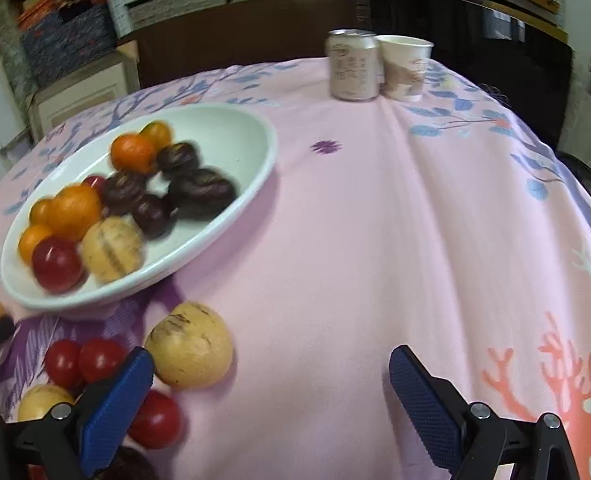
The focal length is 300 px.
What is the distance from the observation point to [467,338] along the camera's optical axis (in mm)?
124

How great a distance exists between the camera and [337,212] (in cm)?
19.9

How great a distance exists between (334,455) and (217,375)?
6.3 centimetres

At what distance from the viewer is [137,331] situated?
5.69 inches

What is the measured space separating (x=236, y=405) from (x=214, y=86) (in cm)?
44.7

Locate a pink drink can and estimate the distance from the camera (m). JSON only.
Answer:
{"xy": [354, 64], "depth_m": 0.303}

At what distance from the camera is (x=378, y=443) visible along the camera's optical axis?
0.100m

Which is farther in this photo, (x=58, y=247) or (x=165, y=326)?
(x=58, y=247)

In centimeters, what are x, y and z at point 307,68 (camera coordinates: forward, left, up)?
(44.1, -2.6, 29.1)

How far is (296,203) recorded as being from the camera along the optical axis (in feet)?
0.685

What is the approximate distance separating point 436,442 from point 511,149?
0.285 m

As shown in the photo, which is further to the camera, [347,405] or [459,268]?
[459,268]

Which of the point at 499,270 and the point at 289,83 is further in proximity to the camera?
the point at 289,83

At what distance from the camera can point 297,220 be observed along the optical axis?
197mm

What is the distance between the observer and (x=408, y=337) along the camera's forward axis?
132mm

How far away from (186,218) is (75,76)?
126.9 centimetres

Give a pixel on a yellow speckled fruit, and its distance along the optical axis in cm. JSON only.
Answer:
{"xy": [190, 345], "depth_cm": 11.1}

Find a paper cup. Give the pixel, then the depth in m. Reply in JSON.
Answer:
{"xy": [404, 66], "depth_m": 0.302}

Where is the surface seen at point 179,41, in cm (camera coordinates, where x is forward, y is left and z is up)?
(85.2, 40.4, 74.8)

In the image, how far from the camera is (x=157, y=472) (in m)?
0.093
